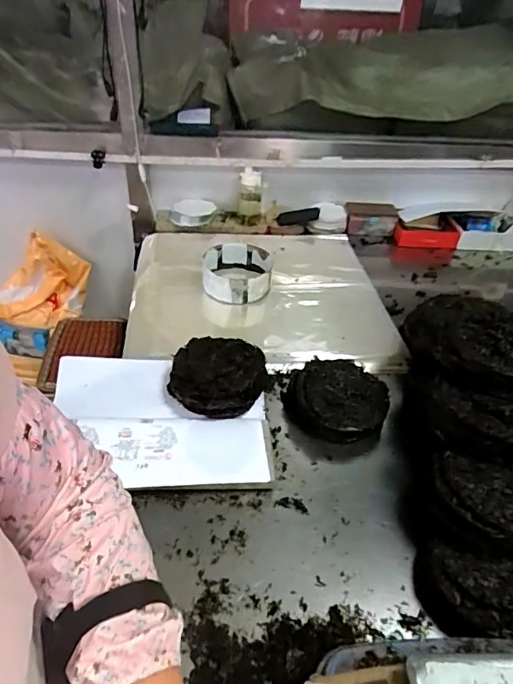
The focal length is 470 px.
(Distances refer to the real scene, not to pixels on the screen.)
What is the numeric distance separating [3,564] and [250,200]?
5.173 feet

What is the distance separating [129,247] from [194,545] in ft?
4.34

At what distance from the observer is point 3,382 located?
28.5cm

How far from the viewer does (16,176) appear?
5.569ft

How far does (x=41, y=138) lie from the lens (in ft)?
5.36

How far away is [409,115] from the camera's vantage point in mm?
1723

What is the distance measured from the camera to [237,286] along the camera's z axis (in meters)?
1.34

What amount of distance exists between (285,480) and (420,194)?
125.8 cm

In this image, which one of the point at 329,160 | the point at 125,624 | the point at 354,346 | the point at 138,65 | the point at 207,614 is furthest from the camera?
the point at 329,160

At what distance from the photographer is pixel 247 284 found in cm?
132.2

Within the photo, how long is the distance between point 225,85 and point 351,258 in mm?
750

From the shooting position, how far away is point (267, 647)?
68.8 centimetres

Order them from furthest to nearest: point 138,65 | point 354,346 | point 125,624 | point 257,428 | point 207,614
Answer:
point 138,65, point 354,346, point 257,428, point 207,614, point 125,624

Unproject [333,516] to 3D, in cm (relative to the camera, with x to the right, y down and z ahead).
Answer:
(15.0, 34.1, 89.5)

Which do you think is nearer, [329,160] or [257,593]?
[257,593]

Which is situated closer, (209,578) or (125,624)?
(125,624)

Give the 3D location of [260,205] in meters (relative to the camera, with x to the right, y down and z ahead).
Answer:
(0.011, -0.469, 1.701)

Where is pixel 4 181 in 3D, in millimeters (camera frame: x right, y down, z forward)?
(-905, -570, 1701)

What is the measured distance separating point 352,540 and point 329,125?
140.3cm

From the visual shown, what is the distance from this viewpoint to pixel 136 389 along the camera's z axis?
1082 millimetres

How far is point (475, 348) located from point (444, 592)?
0.42 m

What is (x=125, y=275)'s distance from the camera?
74.63 inches

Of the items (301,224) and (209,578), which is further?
(301,224)
